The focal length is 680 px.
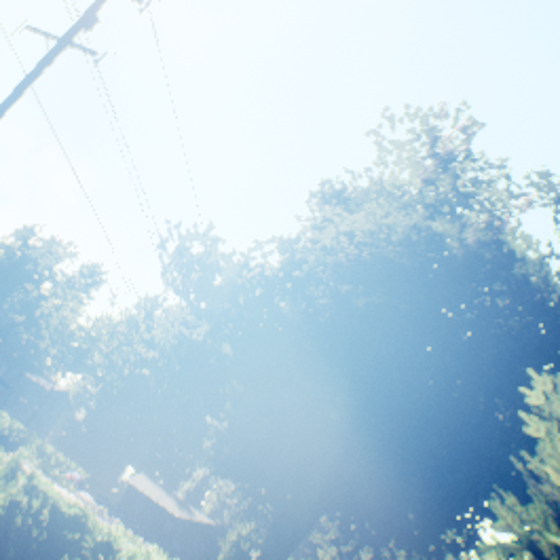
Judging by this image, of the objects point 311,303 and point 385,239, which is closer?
point 385,239

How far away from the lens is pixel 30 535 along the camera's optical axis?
46.9ft

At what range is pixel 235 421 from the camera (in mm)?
29063

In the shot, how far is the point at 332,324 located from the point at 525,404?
37.7 feet

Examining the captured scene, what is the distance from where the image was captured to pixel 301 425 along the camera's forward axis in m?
24.9

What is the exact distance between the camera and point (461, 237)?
29.5 m

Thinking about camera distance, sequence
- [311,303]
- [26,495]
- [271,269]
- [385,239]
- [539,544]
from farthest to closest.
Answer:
1. [271,269]
2. [311,303]
3. [385,239]
4. [26,495]
5. [539,544]

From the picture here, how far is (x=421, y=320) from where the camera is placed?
28.8 meters

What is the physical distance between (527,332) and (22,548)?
2362 centimetres

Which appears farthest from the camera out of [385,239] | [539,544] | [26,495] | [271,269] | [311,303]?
[271,269]

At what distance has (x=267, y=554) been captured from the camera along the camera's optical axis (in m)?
33.5

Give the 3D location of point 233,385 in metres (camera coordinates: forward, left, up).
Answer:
(35.30, 2.57, -4.98)

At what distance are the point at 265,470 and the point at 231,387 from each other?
17.9ft

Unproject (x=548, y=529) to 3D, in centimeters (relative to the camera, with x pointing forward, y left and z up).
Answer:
(1200, -397, -364)

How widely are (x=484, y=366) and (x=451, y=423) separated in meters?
6.07

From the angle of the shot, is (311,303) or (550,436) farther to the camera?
(311,303)

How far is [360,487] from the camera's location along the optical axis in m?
30.9

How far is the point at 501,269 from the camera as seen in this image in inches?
1171

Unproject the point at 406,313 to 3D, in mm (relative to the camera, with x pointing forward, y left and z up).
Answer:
(27198, -4571, -1005)

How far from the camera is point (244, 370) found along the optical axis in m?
28.2

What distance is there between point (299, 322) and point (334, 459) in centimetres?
569

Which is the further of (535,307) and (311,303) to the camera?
(535,307)

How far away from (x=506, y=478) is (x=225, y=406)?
492 inches
